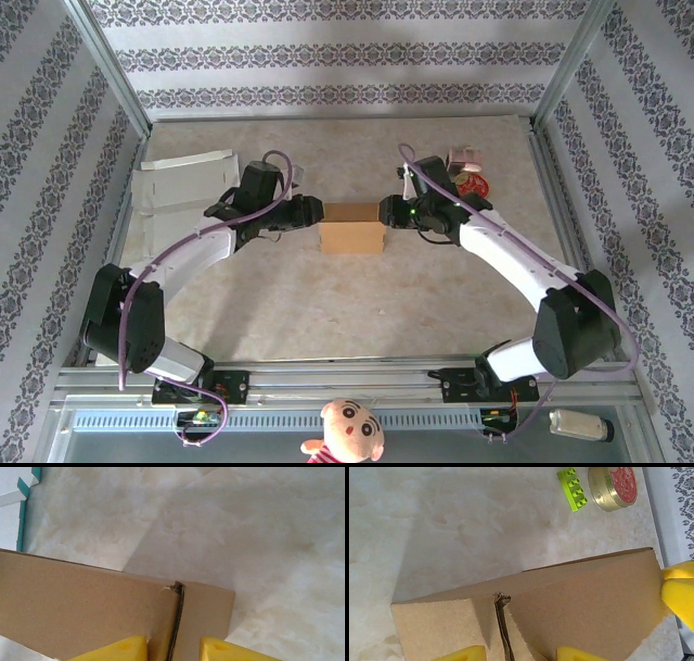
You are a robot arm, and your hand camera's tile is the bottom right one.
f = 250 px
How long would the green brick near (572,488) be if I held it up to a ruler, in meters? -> ~0.062 meters
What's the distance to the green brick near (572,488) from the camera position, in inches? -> ~14.8 inches
